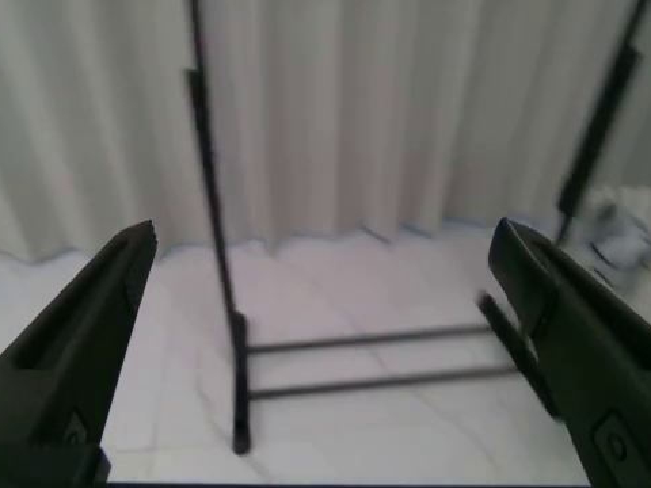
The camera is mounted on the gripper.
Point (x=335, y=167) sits 1.4 m from the camera.
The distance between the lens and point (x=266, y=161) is 1.4 m.
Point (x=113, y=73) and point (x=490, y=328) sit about 1.3 m from each other.
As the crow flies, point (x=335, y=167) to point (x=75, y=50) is 0.8 m.
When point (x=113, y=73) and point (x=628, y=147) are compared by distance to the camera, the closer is point (x=113, y=73).
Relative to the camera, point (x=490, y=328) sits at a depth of 1.3 m.
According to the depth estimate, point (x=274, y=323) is 1.3 m from the camera.
